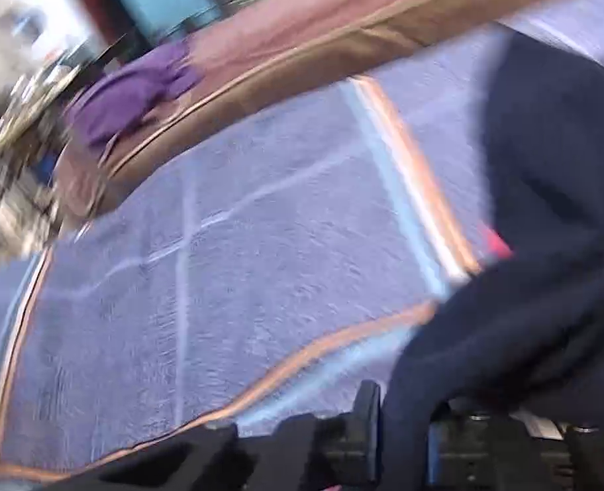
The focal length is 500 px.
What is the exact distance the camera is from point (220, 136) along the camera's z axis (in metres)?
0.390

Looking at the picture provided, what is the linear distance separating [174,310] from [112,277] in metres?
0.082

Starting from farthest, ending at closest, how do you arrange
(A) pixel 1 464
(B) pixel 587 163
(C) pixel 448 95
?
(C) pixel 448 95 > (A) pixel 1 464 > (B) pixel 587 163

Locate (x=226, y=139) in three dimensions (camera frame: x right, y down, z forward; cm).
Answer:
(-6.1, -8.3, 38.0)

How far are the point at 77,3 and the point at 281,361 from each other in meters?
4.771

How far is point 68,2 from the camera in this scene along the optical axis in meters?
3.802

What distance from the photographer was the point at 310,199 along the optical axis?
0.276 meters

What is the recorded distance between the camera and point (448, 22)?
705 mm

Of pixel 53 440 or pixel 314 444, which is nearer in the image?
pixel 314 444

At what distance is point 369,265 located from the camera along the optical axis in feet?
0.710

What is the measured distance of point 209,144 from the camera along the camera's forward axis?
391 mm

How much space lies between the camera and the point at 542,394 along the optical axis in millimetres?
129

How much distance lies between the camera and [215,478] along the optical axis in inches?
3.00

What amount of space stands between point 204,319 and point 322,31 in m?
0.580

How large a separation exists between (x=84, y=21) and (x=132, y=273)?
4606 millimetres

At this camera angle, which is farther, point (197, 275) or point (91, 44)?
point (91, 44)

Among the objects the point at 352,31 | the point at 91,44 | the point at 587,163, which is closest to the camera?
the point at 587,163

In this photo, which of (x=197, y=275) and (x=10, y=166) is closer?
(x=197, y=275)

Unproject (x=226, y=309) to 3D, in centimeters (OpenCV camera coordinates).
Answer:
(-3.9, 3.1, 24.7)

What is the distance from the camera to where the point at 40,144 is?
2.690m

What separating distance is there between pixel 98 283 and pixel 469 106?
0.878ft

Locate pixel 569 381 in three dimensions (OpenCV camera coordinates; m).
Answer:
(0.079, 0.041, 0.127)

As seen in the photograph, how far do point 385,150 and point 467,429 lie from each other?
20.5cm
